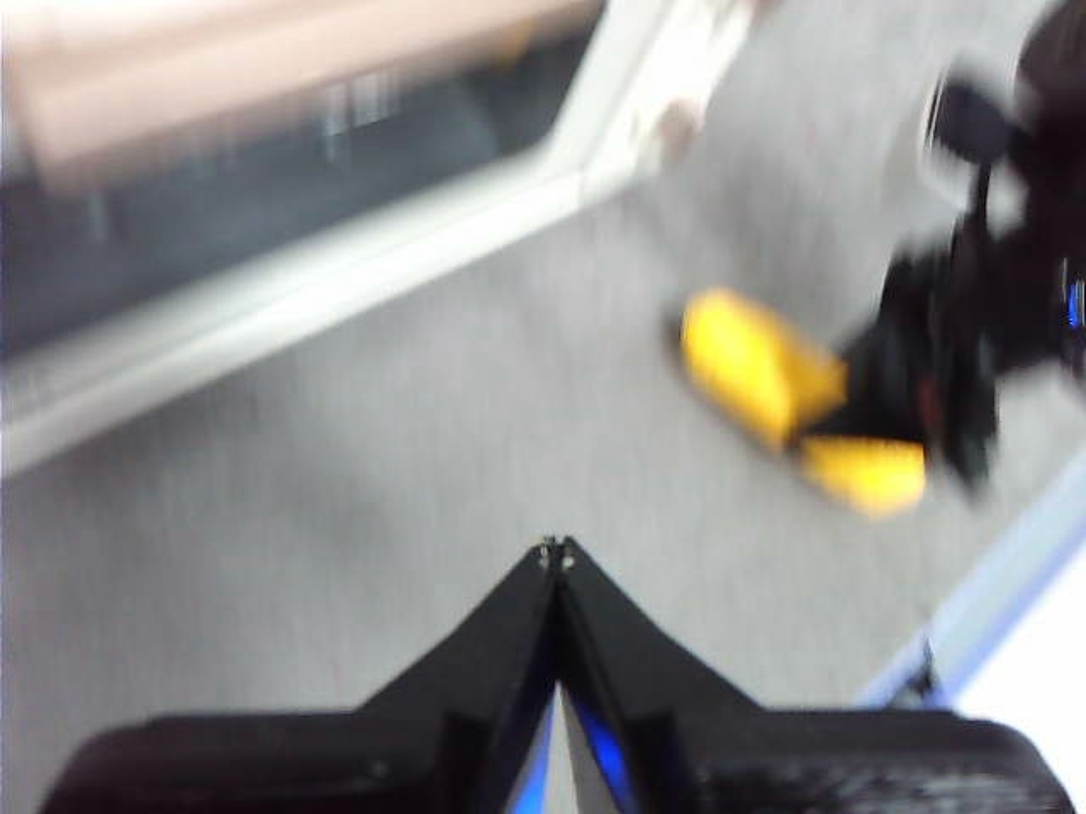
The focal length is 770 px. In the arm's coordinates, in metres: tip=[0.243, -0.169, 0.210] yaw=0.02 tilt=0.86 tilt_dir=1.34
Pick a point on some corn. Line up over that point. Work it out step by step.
Corn: at (747, 365)
Going straight down, the gripper lands at: (420, 713)
Gap right in the image ≈ 0.142 m
Gap up in the image ≈ 0.156 m
Image right, in the arm's axes = (cos(yaw), sin(yaw)) = (cos(0.02), sin(0.02)) = (1.000, 0.020)
Image up, in the arm's axes = (-sin(yaw), cos(yaw)) = (-0.020, 1.000)
Move = gap right × image right + gap up × image up = 0.142 × (1.000, 0.020) + 0.156 × (-0.020, 1.000) = (0.139, 0.159) m
New position = tip + move = (0.243, -0.169) + (0.139, 0.159) = (0.382, -0.010) m
Distance to move = √(0.139² + 0.159²) = 0.211 m
Lined up to begin with (within 0.02 m)? 0.211 ≥ 0.02, so no
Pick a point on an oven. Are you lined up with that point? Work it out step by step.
Oven: at (255, 290)
Going straight down, the gripper lands at: (420, 713)
Gap right in the image ≈ -0.076 m
Gap up in the image ≈ 0.136 m
Image right, in the arm's axes = (cos(yaw), sin(yaw)) = (cos(0.02), sin(0.02)) = (1.000, 0.020)
Image up, in the arm's axes = (-sin(yaw), cos(yaw)) = (-0.020, 1.000)
Move = gap right × image right + gap up × image up = -0.076 × (1.000, 0.020) + 0.136 × (-0.020, 1.000) = (-0.079, 0.134) m
New position = tip + move = (0.243, -0.169) + (-0.079, 0.134) = (0.164, -0.035) m
Distance to move = √((-0.079)² + 0.134²) = 0.156 m
Lined up (within 0.02 m)? 0.156 ≥ 0.02, so no
